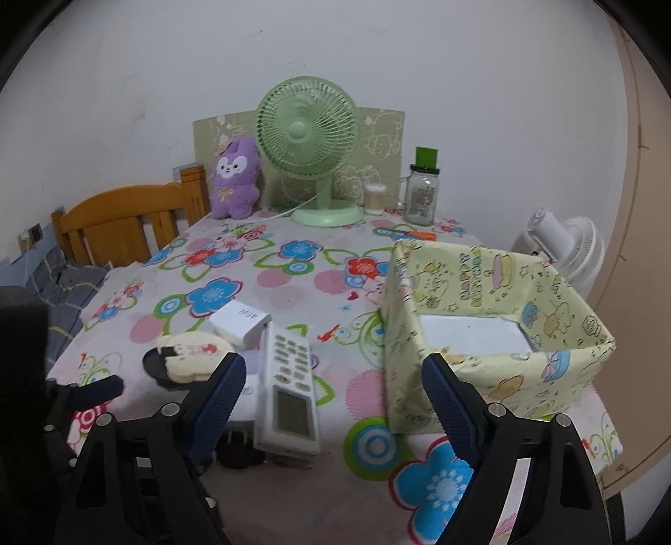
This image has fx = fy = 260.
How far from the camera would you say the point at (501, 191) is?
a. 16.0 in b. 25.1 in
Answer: b. 25.1 in
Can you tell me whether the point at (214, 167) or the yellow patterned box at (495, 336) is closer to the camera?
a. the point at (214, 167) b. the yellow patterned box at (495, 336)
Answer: b. the yellow patterned box at (495, 336)
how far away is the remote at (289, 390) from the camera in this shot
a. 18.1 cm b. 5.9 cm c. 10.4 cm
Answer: a. 18.1 cm
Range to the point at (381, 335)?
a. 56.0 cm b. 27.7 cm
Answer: b. 27.7 cm
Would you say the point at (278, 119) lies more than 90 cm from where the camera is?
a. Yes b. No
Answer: b. No
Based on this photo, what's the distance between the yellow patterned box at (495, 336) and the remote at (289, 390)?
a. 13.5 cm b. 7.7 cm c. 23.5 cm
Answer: c. 23.5 cm
